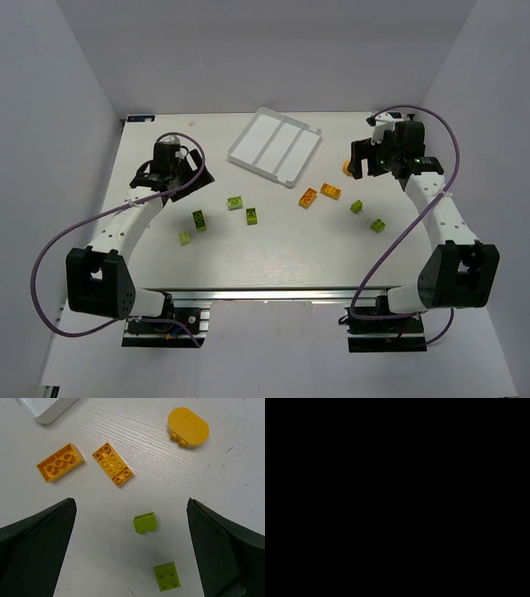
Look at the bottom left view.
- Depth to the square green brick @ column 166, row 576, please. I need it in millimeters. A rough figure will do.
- 307mm
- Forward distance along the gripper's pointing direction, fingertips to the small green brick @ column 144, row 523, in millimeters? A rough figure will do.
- 59mm
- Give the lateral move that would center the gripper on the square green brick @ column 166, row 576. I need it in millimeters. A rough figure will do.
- 45mm right
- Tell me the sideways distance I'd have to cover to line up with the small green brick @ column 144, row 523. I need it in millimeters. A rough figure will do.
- 13mm right
